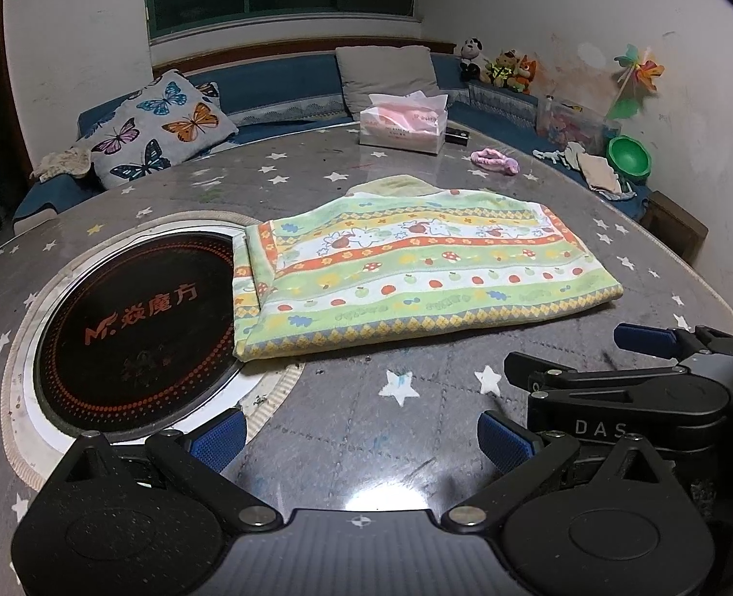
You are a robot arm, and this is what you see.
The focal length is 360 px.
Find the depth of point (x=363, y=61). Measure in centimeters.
166.8 cm

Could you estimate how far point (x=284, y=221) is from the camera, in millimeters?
322 mm

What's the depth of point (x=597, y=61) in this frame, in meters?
1.346 m

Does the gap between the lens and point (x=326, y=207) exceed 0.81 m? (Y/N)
N

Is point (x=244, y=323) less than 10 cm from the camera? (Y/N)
N

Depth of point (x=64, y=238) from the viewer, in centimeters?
36.3 cm

